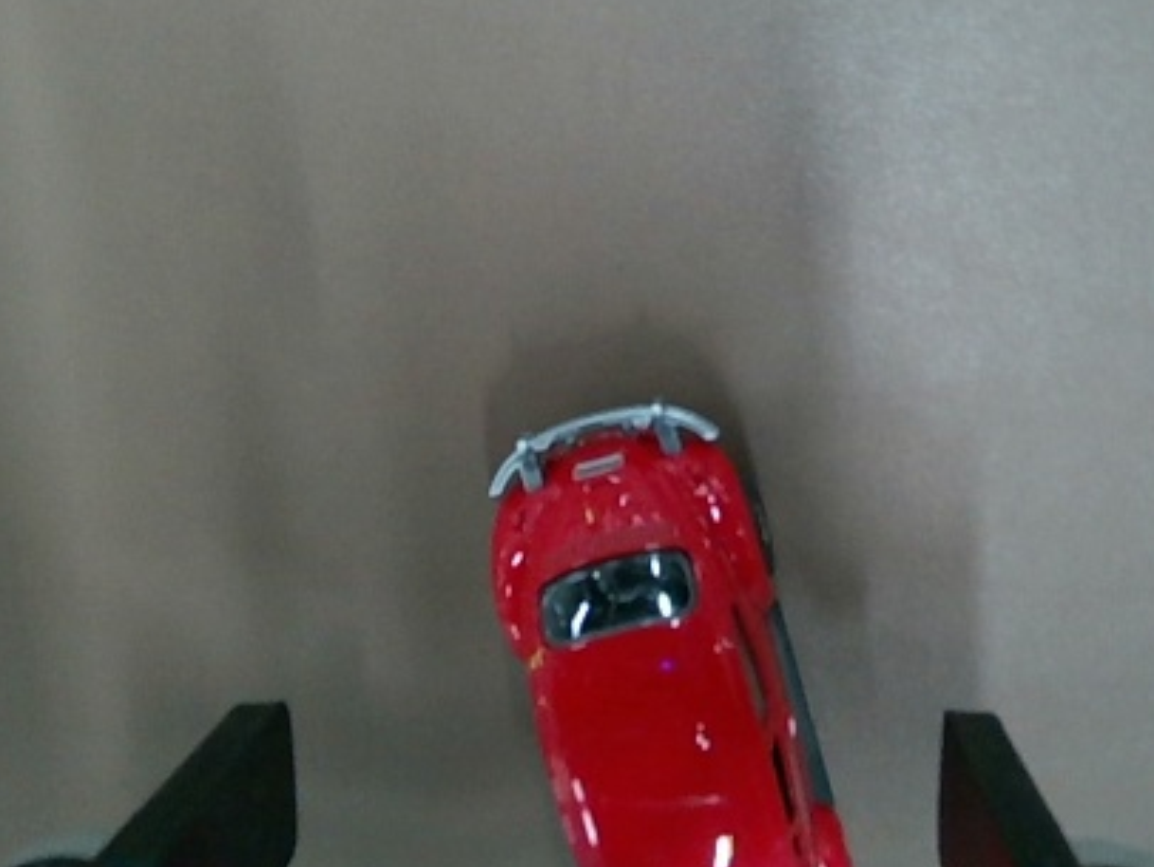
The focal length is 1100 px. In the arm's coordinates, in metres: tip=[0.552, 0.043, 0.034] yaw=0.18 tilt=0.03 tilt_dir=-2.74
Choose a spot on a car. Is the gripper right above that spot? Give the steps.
Car: pixel (632, 569)
Going straight down, the gripper lands at: (628, 740)
Offset right in the picture ≈ 0.002 m
Offset up in the picture ≈ 0.025 m
Picture right, in the arm's axes = (cos(yaw), sin(yaw)) = (cos(0.18), sin(0.18)) = (0.984, 0.179)
Picture up, in the arm's axes = (-sin(yaw), cos(yaw)) = (-0.179, 0.984)
Move = offset right · picture right + offset up · picture up = 0.002 · (0.984, 0.179) + 0.025 · (-0.179, 0.984) = (-0.003, 0.025) m
Target = tip + move = (0.552, 0.043) + (-0.003, 0.025) = (0.549, 0.068) m
Distance to move = √((-0.003)² + 0.025²) = 0.025 m
Lined up (within 0.02 m)? 0.025 ≥ 0.02, so no
